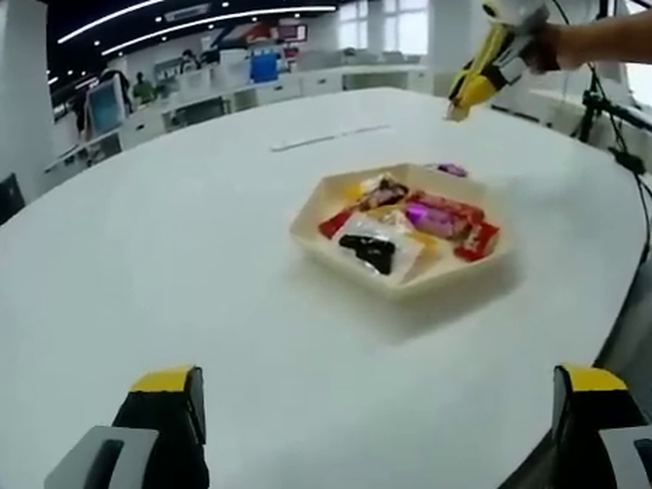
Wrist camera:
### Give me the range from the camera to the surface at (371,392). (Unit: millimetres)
Somewhere near 167 millimetres.

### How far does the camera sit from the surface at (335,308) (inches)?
The camera is 9.0 inches from the surface at (335,308).

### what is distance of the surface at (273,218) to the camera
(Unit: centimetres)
Roughly 35.1 centimetres.

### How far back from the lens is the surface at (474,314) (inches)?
I'd say 8.0 inches.

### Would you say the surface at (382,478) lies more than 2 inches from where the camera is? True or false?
true

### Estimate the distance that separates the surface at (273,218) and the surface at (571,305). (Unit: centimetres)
About 32.8 centimetres, straight-line.

